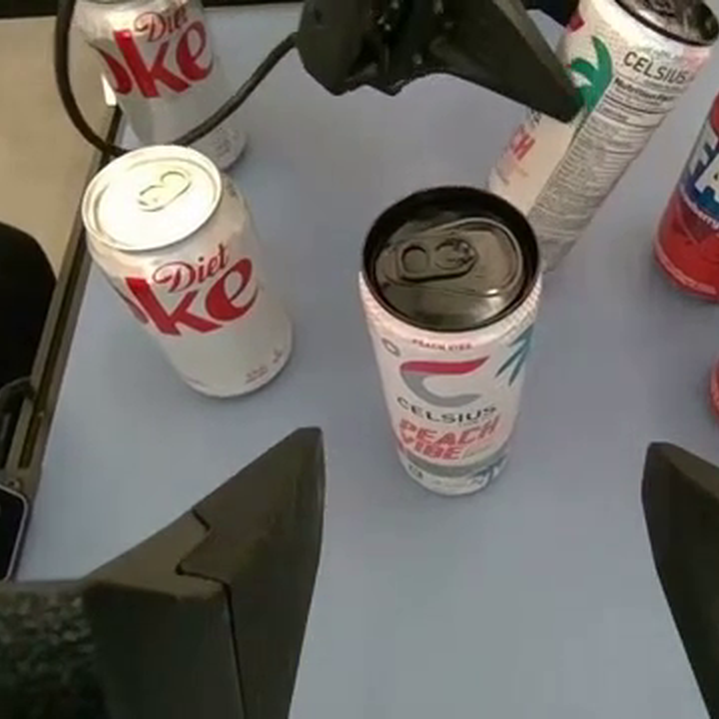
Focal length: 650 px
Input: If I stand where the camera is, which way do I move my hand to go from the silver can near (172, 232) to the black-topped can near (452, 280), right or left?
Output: Right
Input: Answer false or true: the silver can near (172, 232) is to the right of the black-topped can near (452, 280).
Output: False
